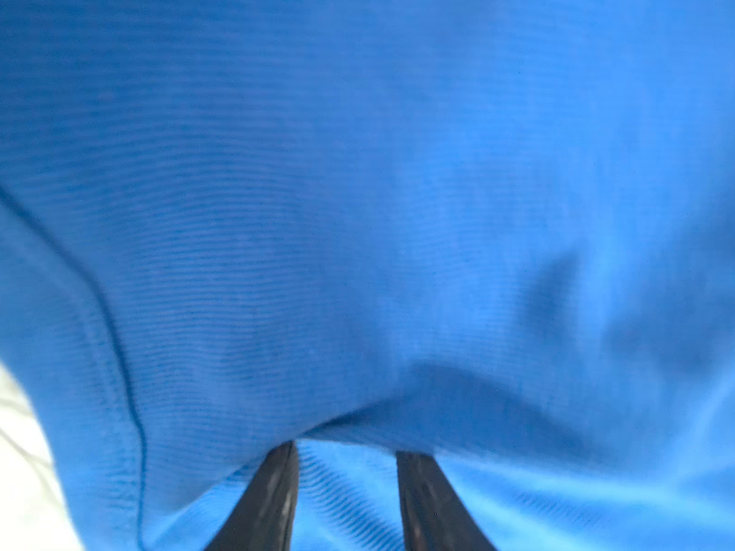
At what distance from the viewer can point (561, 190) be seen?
6.6 cm

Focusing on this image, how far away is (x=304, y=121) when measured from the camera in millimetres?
60

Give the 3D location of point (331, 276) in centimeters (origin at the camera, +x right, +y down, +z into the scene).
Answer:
(-0.9, 0.0, 7.2)

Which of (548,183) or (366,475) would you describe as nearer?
(548,183)

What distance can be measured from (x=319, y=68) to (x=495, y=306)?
62 millimetres

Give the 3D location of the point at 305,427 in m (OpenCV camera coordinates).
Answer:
(-0.017, 0.039, 0.083)

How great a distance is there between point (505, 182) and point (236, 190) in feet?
0.185

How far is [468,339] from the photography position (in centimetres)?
8.0

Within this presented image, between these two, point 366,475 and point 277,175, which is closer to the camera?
point 277,175

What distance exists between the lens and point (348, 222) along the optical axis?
6.8cm

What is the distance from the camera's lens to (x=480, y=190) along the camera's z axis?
65mm

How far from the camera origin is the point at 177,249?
0.215ft

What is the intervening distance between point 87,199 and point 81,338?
0.099 ft

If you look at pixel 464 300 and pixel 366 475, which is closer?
pixel 464 300

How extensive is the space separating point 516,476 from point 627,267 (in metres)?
0.065

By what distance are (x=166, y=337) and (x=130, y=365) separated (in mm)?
11

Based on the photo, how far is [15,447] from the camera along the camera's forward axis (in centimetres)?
7.6

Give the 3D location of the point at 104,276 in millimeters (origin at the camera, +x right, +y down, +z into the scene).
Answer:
(-58, 0, 65)

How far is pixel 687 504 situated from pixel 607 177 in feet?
0.364

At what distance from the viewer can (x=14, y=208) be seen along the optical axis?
5.7cm

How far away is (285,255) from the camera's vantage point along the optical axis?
7.0 cm
